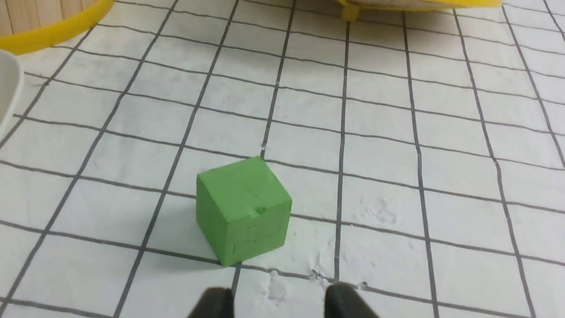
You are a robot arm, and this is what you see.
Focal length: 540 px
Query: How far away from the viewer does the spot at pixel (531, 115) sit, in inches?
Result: Its depth is about 15.3 inches.
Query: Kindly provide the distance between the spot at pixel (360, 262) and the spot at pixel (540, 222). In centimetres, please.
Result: Looks like 11.3 centimetres.
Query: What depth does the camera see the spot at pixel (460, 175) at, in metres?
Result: 0.333 metres, roughly.
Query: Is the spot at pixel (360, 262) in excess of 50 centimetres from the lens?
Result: No
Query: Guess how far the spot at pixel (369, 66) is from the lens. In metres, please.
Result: It's about 0.412 metres away.
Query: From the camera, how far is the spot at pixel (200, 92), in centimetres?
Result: It's 36.4 centimetres away.
